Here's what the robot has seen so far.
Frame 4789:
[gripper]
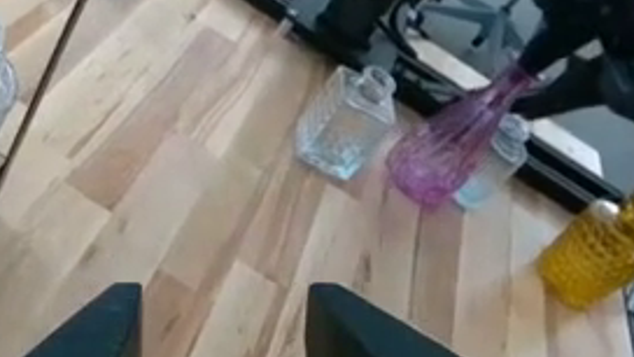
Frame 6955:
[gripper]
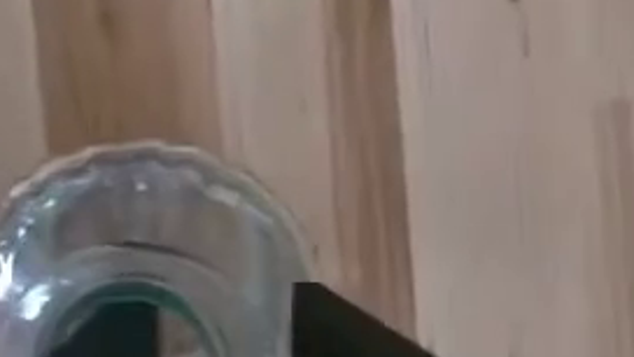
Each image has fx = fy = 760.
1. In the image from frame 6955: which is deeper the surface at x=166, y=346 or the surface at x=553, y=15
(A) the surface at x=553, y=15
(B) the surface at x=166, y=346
(A) the surface at x=553, y=15
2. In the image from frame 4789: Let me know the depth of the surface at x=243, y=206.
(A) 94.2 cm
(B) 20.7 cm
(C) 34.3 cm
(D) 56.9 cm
(D) 56.9 cm
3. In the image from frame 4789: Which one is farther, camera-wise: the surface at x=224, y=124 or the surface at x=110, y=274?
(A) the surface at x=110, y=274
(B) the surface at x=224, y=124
(B) the surface at x=224, y=124
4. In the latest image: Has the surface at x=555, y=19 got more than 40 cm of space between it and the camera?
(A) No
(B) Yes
(A) No
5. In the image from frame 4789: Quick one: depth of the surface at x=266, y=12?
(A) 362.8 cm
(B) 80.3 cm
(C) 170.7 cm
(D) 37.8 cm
(B) 80.3 cm
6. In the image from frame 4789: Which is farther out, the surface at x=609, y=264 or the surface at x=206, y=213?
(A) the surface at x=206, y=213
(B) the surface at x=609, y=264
(B) the surface at x=609, y=264
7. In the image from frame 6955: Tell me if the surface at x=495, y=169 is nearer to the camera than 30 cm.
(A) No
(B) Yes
(B) Yes
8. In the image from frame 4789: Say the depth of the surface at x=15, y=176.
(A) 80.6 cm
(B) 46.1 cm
(B) 46.1 cm
